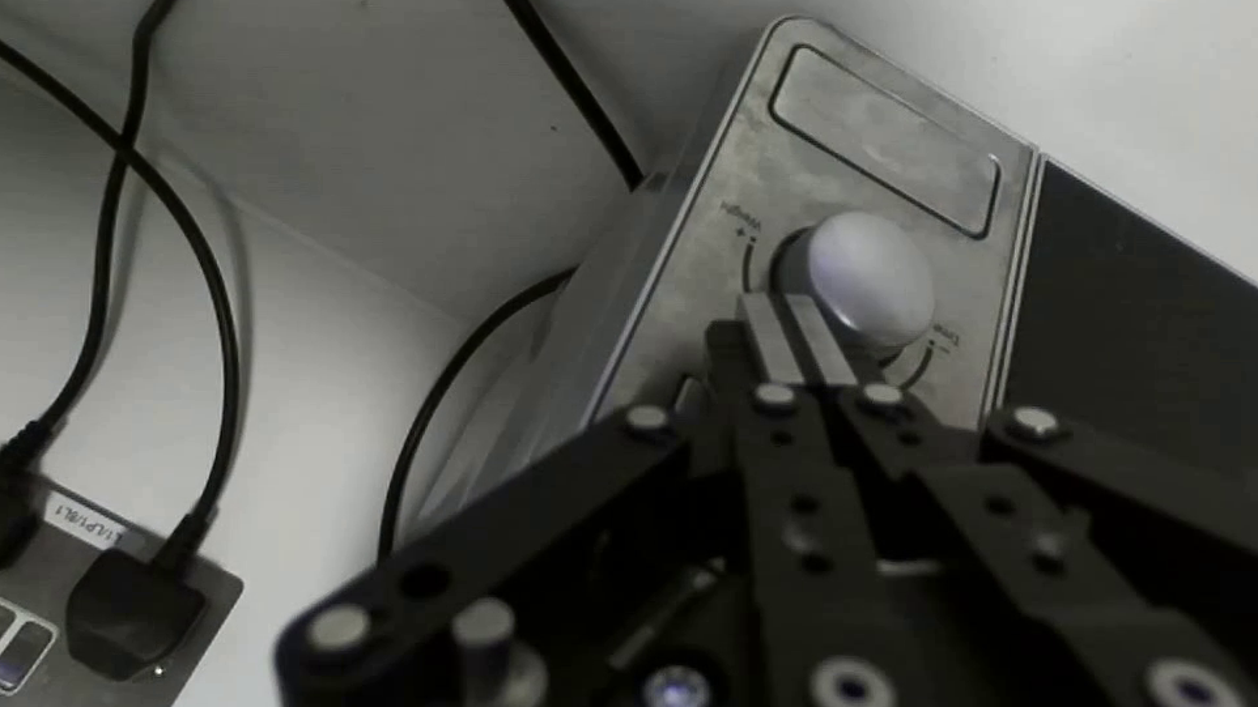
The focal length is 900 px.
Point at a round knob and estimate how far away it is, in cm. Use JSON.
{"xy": [854, 262], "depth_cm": 18.0}
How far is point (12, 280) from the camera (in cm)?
42.6
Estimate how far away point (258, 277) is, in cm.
46.3
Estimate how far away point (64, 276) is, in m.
0.433
